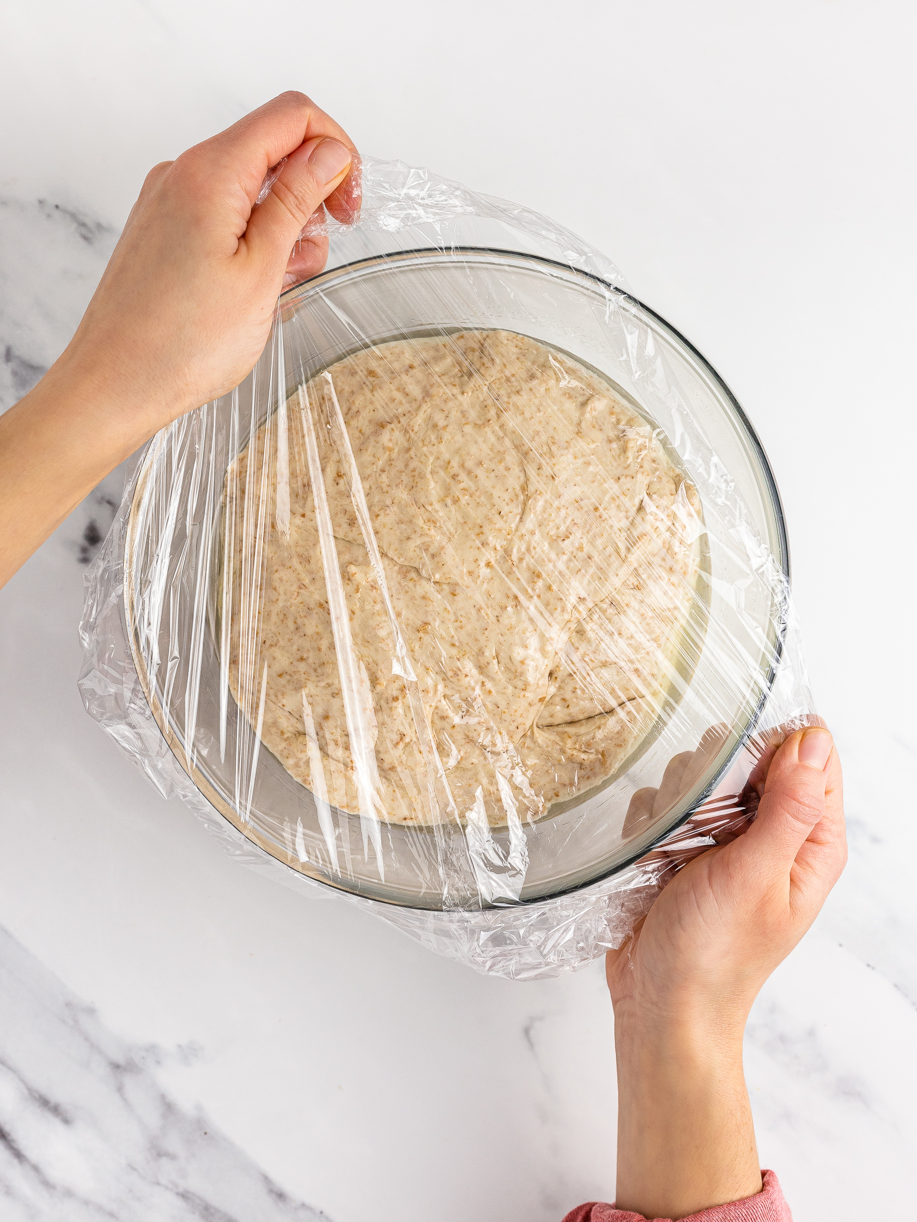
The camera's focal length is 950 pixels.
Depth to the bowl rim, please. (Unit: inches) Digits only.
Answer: 14
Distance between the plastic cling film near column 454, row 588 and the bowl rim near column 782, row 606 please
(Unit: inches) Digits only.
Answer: 5
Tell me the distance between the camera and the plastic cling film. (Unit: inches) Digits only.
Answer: 14
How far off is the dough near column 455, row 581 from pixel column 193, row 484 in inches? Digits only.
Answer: 4
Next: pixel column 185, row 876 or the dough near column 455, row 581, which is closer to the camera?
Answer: dough near column 455, row 581
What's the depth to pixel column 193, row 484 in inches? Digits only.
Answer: 15
